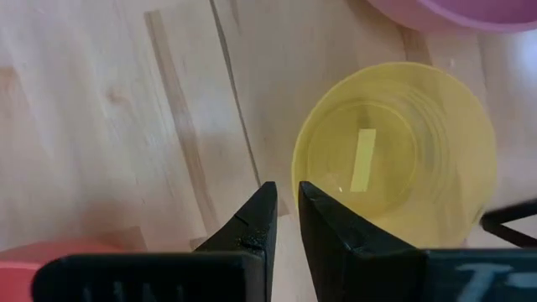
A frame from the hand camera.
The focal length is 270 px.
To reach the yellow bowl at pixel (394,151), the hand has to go right.
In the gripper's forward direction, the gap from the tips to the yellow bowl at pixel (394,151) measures 9 centimeters.
